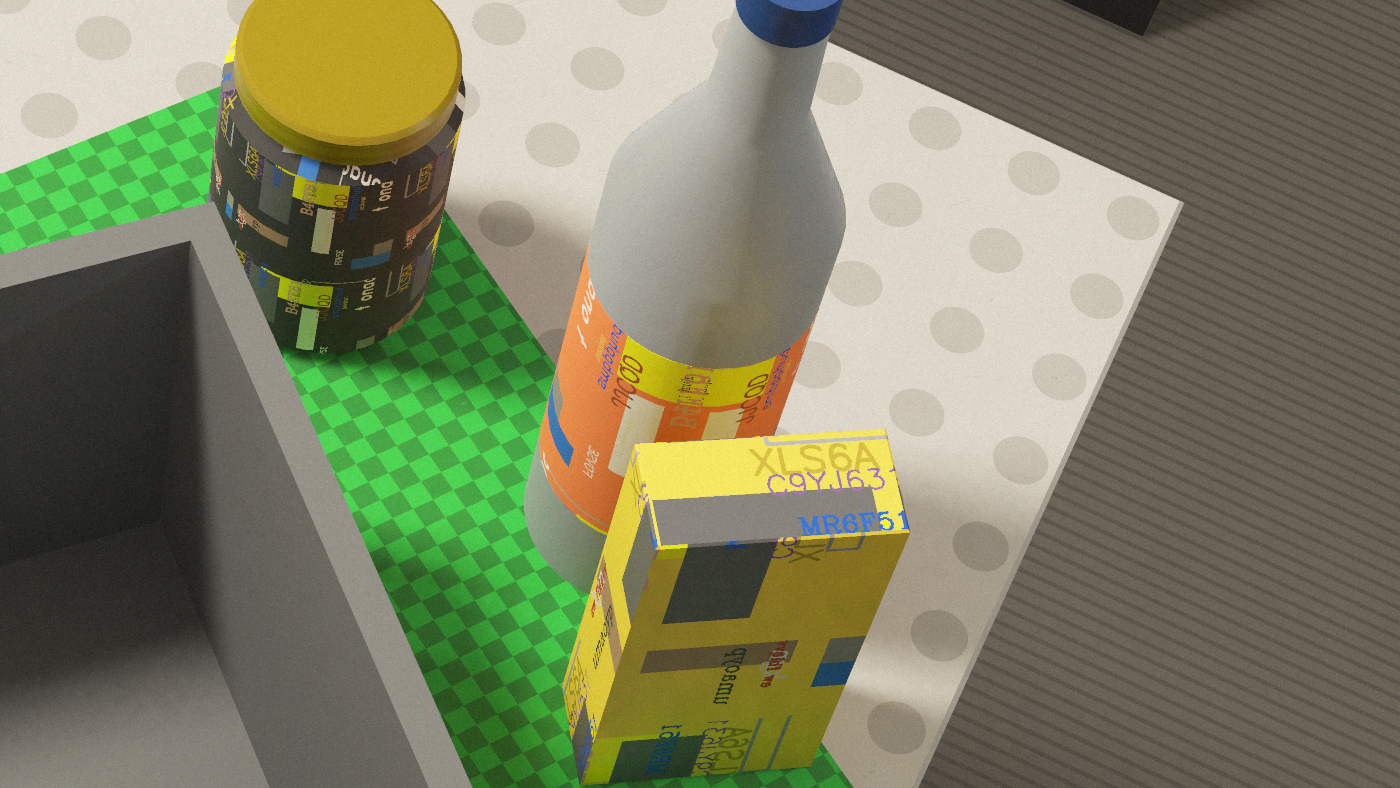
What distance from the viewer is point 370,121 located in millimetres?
1268

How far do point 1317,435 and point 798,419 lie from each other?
3.815ft

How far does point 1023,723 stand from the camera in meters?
2.34

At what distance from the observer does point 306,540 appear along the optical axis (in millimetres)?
1145

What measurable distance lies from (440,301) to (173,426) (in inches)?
6.12

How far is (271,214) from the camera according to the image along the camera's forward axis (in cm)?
130.0

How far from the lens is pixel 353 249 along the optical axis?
4.295 ft

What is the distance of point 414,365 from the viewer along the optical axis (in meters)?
1.37

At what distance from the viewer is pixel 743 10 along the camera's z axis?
111.1 centimetres

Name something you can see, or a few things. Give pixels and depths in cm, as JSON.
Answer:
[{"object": "bottle", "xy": [693, 278], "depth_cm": 117.6}, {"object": "box", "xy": [731, 603], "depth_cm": 120.1}]

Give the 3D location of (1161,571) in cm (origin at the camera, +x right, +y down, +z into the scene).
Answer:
(28.7, 11.1, 241.5)

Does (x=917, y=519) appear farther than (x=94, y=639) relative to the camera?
Yes

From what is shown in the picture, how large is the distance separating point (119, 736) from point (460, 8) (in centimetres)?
33.7

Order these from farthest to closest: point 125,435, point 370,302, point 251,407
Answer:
point 370,302, point 125,435, point 251,407

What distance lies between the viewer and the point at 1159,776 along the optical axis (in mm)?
2335

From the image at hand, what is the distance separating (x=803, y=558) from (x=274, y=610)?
6.51 inches

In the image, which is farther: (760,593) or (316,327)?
(316,327)

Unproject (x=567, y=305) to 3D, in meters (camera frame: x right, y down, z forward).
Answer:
(-0.048, -0.032, 1.397)
